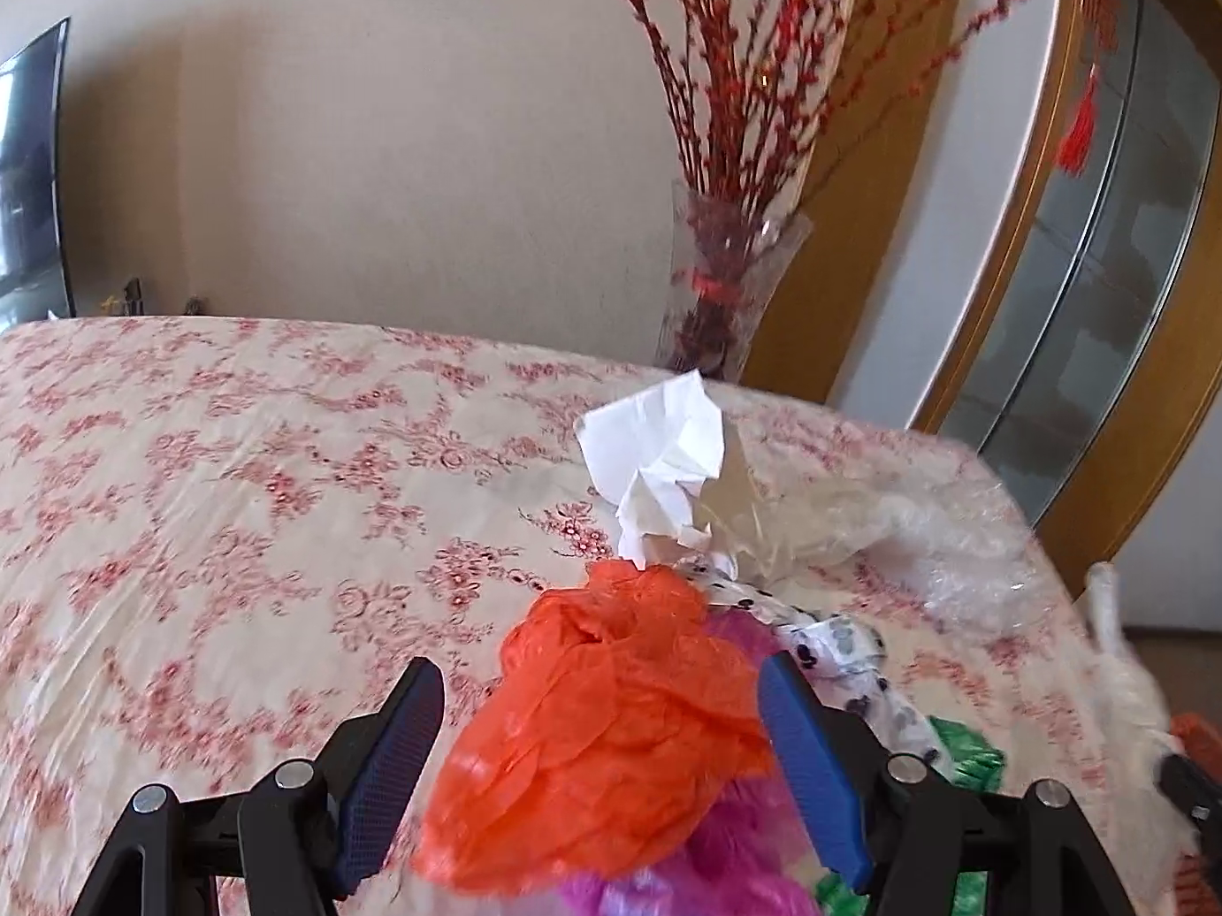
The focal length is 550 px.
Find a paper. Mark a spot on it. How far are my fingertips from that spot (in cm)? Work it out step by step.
Where the fingertips would meet: pixel (602, 664), depth ≈ 13.1 cm
Paper: pixel (666, 456), depth ≈ 23.2 cm
Ahead = object depth − fingertip depth = 23.2 − 13.1 = 10.1 cm
Right of the fingertips ≈ 2.7 cm
Down from the fingertips ≈ -6.3 cm
Straight-line distance = √(ahead² + right² + down²) = √(10.1² + 2.7² + (-6.3)²) = 12.2 cm
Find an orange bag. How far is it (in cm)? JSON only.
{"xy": [616, 723], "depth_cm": 12.9}
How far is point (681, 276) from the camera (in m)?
0.47
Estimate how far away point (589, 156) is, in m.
0.64
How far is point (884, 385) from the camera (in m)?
0.86
